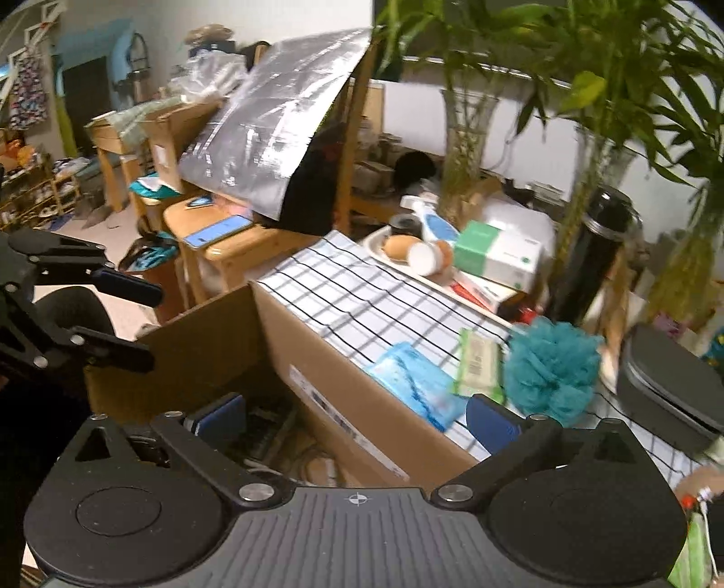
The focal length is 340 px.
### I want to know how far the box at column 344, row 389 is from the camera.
22.1 cm from the camera.

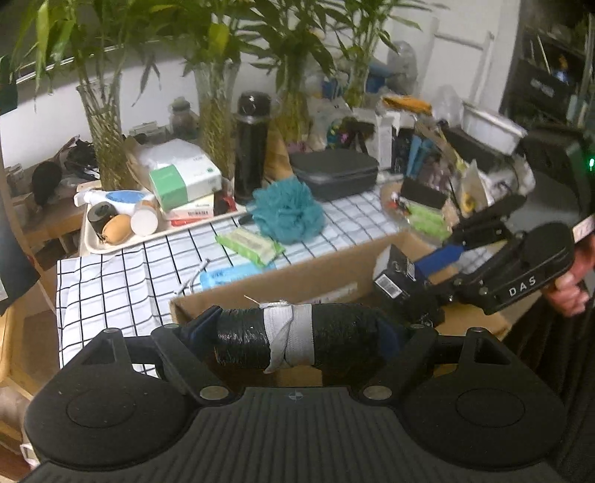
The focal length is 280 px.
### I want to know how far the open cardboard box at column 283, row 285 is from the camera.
24.4 cm from the camera.

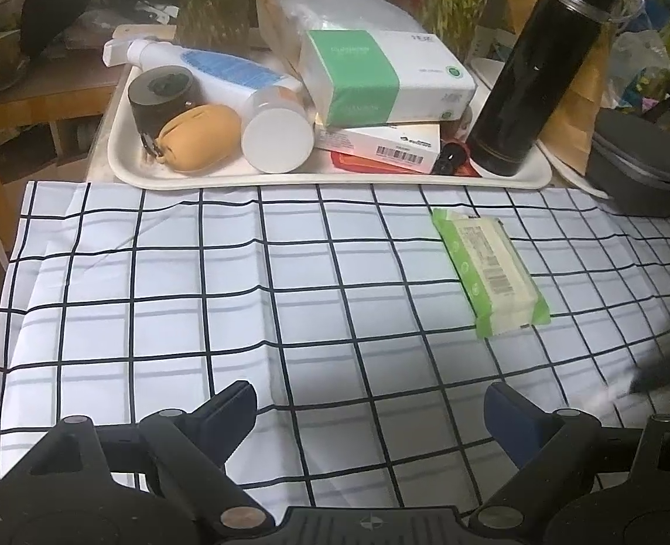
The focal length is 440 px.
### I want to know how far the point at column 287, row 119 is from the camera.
29.5 cm from the camera.

